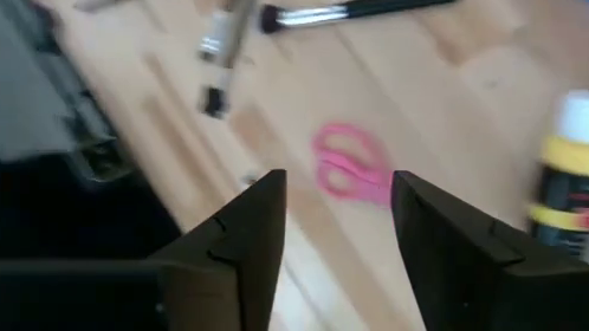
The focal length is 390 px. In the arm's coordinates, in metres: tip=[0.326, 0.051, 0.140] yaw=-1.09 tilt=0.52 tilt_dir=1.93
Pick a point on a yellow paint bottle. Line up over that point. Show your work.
Yellow paint bottle: at (586, 151)
Spot straight below the gripper: (442, 87)
Offset right in the picture ≈ 0.074 m
Offset up in the picture ≈ -0.017 m
Picture right, in the arm's axes = (cos(yaw), sin(yaw)) = (cos(-1.09), sin(-1.09)) = (0.462, -0.887)
Picture up, in the arm's axes = (-sin(yaw), cos(yaw)) = (0.887, 0.462)
Move = offset right * picture right + offset up * picture up = 0.074 * (0.462, -0.887) + (-0.017) * (0.887, 0.462) = (0.019, -0.073) m
Goal = tip + move = (0.326, 0.051) + (0.019, -0.073) = (0.345, -0.022) m
Distance to move = sqrt(0.019^2 + (-0.073)^2) = 0.075 m
Lined up already (within 0.02 m)? 0.075 >= 0.02, so no
